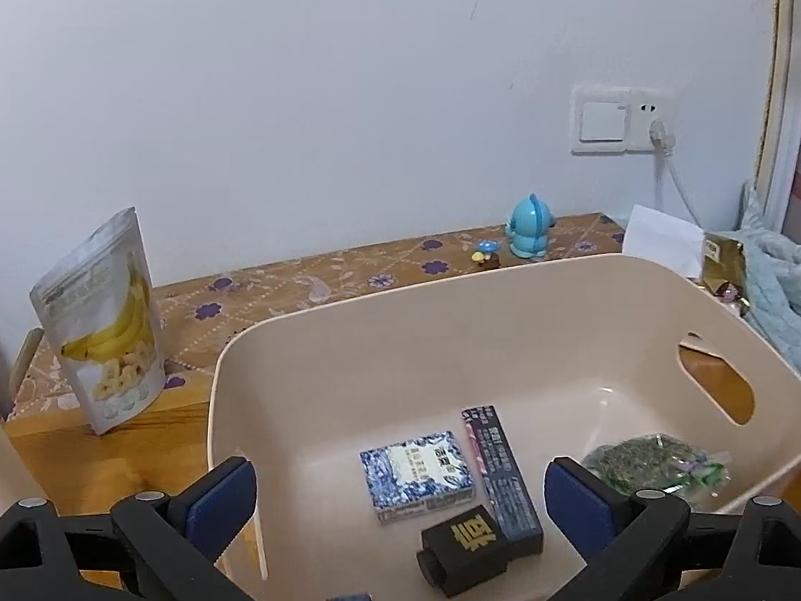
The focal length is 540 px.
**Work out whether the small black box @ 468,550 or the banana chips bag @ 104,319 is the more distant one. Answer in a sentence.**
The banana chips bag is the more distant one.

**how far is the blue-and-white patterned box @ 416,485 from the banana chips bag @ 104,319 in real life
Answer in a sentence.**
It comes to 26.8 centimeters.

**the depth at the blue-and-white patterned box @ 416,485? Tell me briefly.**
Maybe 32.4 centimeters.

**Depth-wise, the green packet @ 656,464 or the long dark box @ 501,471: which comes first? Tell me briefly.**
The green packet.

